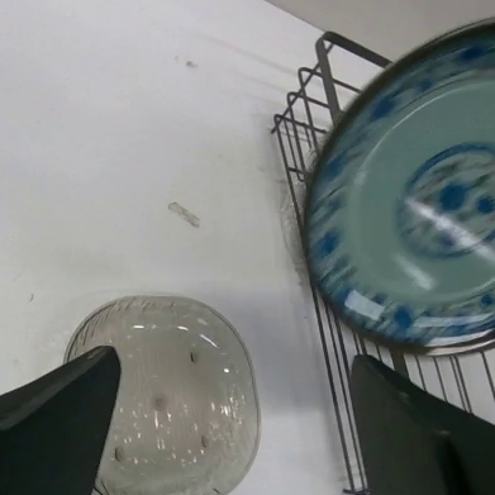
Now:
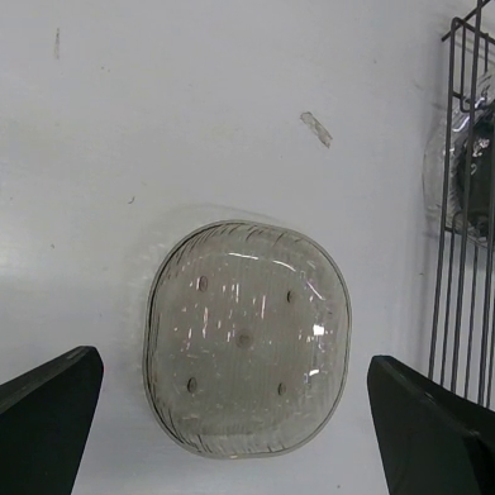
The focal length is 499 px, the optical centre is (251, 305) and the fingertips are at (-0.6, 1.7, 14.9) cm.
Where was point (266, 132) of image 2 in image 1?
[141, 223]
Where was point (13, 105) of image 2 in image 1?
out of view
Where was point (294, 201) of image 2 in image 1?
[178, 274]
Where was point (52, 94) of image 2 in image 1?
out of view
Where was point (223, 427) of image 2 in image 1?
[158, 488]
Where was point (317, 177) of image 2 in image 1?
[193, 252]
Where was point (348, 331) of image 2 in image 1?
[252, 377]
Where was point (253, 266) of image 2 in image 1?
[154, 334]
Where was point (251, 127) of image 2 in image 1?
[127, 220]
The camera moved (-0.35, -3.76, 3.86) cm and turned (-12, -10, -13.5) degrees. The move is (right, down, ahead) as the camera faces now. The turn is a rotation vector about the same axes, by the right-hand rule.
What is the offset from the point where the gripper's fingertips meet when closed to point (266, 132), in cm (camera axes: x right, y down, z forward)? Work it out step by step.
Match in image 1: (141, 223)
Lens distortion: small
Without the rotation = (141, 223) rotated by (12, 10, 13.5) degrees = (261, 99)
Disparity in y = 99 − 132 = -33 px
Pixels from centre = 99 − 305 = -206 px
Depth = (focal length × move down − pixels from centre × move ahead) ÷ disparity = (499 × (-3.76) − (-206) × 3.86) ÷ (-33) = (-1876.24 − (-795.16)) ÷ (-33) = -1081.08 ÷ (-33) = 32.8 cm
Right of the camera = (x − centre x) × depth ÷ focal length = (266 − 251) × 32.8 ÷ 499 = 1.0 cm
Down from the camera = (y − centre y) × depth ÷ focal length = (132 − 305) × 32.8 ÷ 499 = -11.4 cm
From the fingertips = (right, down, depth) − fingertips = (1.0, -11.4, 32.8) − (-0.6, 1.7, 14.9) = (1.6, -13.1, 17.9) cm
Between the fingers? no
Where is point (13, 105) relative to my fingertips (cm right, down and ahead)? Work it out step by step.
Match in image 1: out of view, so can't triangulate
Depth by eye ≈ 25.5 cm
Right of the camera ≈ -12.3 cm
Down from the camera ≈ -10.4 cm
From the fingertips = (right, down, depth) − fingertips = (-12.3, -10.4, 25.5) − (-0.6, 1.7, 14.9) = (-11.7, -12.1, 10.6) cm
Between the fingers? no
